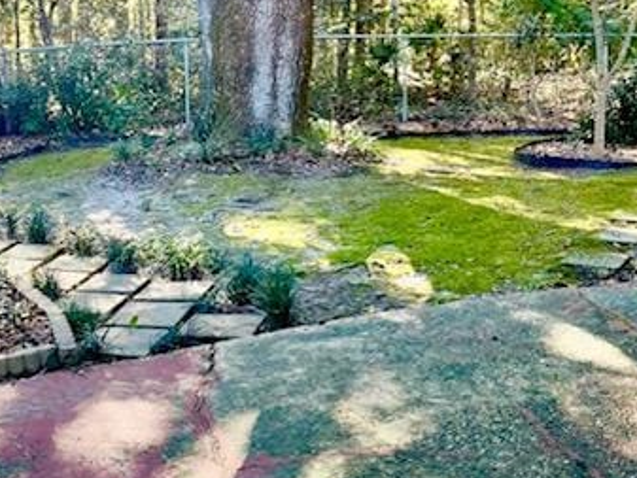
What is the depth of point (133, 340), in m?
3.24
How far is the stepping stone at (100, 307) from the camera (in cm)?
363.8
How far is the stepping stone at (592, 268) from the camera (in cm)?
419.1
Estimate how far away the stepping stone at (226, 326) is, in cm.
342.0
